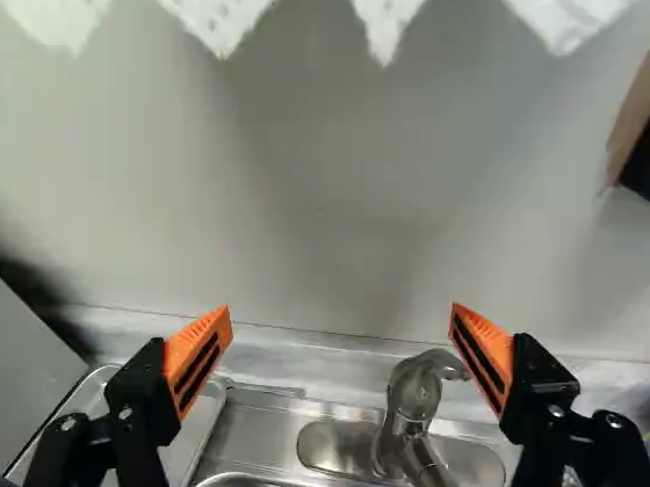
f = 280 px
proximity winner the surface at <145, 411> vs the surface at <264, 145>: The surface at <145, 411>
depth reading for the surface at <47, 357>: 38.9 centimetres
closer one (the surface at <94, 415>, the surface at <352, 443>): The surface at <352, 443>
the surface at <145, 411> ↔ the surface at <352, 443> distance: 34.0 centimetres
